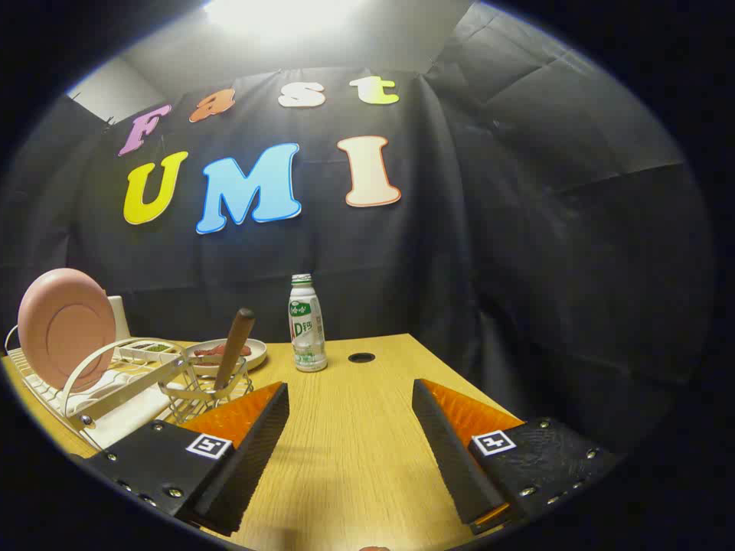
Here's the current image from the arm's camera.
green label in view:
yes
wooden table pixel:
(346, 451)
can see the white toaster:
no
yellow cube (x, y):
yellow cube not found
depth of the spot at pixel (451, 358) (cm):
67.6
